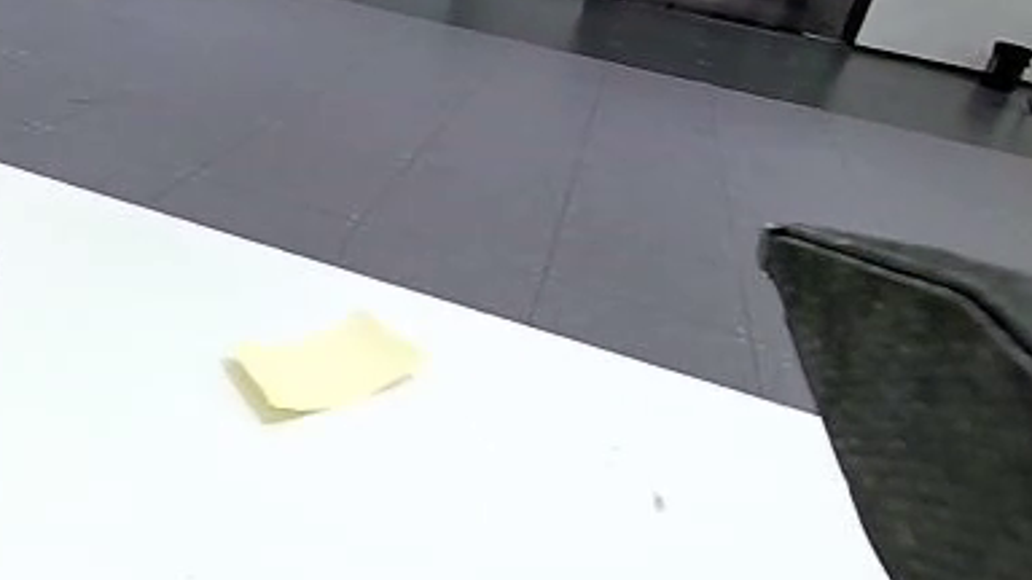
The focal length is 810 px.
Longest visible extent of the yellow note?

3.7 inches

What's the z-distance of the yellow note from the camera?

16.1 inches

